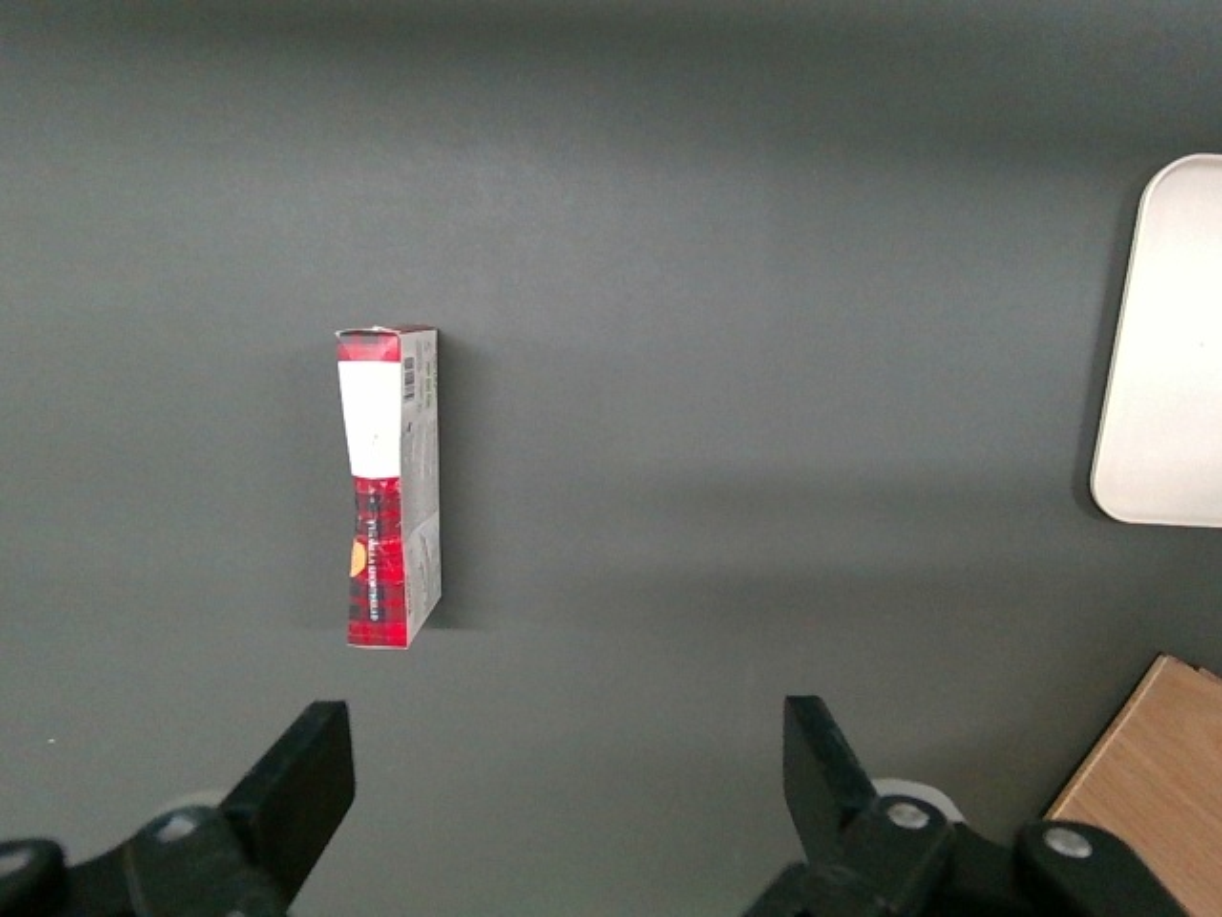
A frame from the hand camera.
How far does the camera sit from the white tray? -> It's about 54.4cm away.
